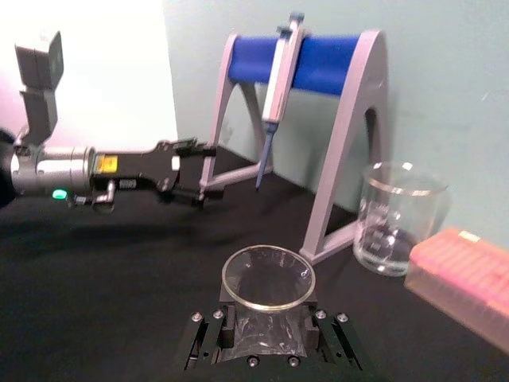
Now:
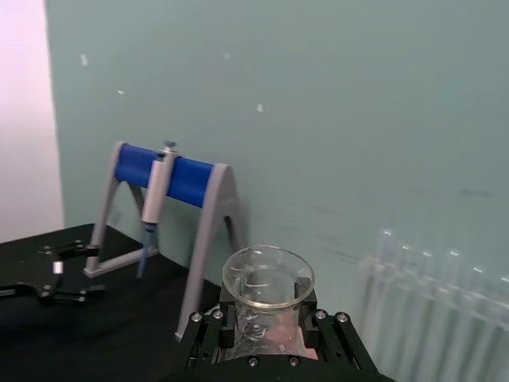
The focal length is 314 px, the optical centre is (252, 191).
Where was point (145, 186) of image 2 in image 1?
[265, 80]
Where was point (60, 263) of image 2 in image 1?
[178, 159]
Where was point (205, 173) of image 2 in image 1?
[343, 51]
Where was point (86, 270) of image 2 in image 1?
[201, 181]
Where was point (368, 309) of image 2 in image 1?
out of view
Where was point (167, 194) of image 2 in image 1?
[292, 85]
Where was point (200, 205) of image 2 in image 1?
[338, 92]
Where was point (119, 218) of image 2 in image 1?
[230, 136]
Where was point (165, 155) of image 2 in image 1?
[291, 32]
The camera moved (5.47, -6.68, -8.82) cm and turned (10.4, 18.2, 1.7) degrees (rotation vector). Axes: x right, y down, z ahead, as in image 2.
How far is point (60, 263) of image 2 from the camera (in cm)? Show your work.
Same point in image 1: (178, 159)
Lens distortion: small
Without the rotation = (178, 159) rotated by (-10.4, -18.2, -1.7) degrees = (60, 220)
Parallax in y = 220 - 263 = -43 px
Pixels from centre = 220 - 191 = 29 px
Depth = (focal length * move down - pixels from centre * move ahead) / parallax = (314 * (-6.68) - 29 * (-8.82)) / (-43) = (-2097.52 - (-255.78)) / (-43) = -1841.74 / (-43) = 42.8 cm
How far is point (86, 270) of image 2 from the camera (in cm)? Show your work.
Same point in image 1: (201, 181)
Lens distortion: small
Without the rotation = (201, 181) rotated by (-10.4, -18.2, -1.7) degrees = (88, 244)
Parallax in y = 244 - 270 = -26 px
Pixels from centre = 244 - 191 = 53 px
Depth = (focal length * move down - pixels from centre * move ahead) / parallax = (314 * (-6.68) - 53 * (-8.82)) / (-26) = (-2097.52 - (-467.46)) / (-26) = -1630.06 / (-26) = 62.7 cm
